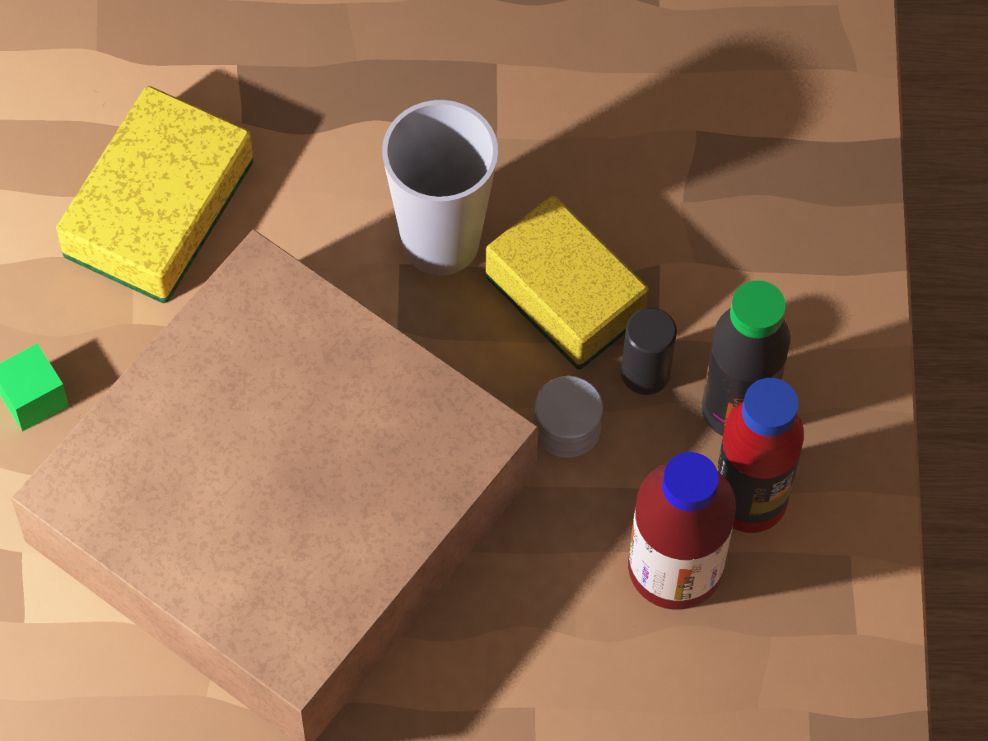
> How far into the scene is the sponge @ <565, 281>, counting from the camera (feet)? Digits only.
6.1
> What is the distance between the camera and the bottle @ <745, 349> (feet)? Digits only.
5.8
> Estimate depth: the box @ <277, 487>. In feet, please. Digits only.
5.8
> Does the cup @ <440, 167> sit beyond the 3.8 feet mark from the camera? (yes/no)
Yes.
> is the camera less than 3 feet away from the spot at pixel <575, 322>
(yes/no)
No.
> So how far away from us is the spot at pixel <158, 225> in this picture (feet)? Digits only.
6.2
> What's the depth to the spot at pixel <408, 645> (feet)? Digits only.
5.9
> depth of the spot at pixel <107, 400>
In feet, please. Digits only.
5.9
